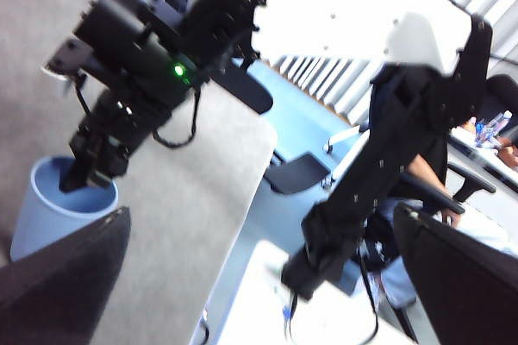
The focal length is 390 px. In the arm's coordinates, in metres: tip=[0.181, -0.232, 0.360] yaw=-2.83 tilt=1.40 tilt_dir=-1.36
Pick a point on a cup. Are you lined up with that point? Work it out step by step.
Cup: pixel (52, 215)
Where the gripper would land if it went straight down: below the image
Offset right in the image ≈ -0.090 m
Offset up in the image ≈ 0.172 m
Image right, in the arm's axes = (cos(yaw), sin(yaw)) = (cos(-2.83), sin(-2.83)) = (-0.952, -0.307)
Image up, in the arm's axes = (-sin(yaw), cos(yaw)) = (0.307, -0.952)
Move = offset right × image right + offset up × image up = -0.090 × (-0.952, -0.307) + 0.172 × (0.307, -0.952) = (0.138, -0.136) m
New position = tip + move = (0.181, -0.232) + (0.138, -0.136) = (0.319, -0.368) m
Length of the move = √(0.138² + (-0.136)²) = 0.194 m
Lined up (within 0.02 m)? 0.194 ≥ 0.02, so no
